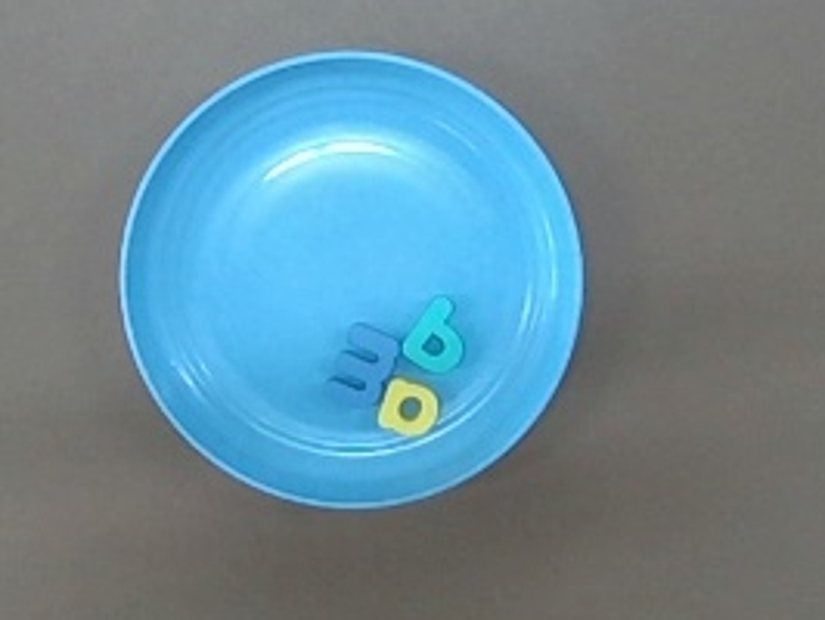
distance from camera to the blue plate at [352, 187] = 21 in.
width across the blue plate at [352, 187] = 8 in.
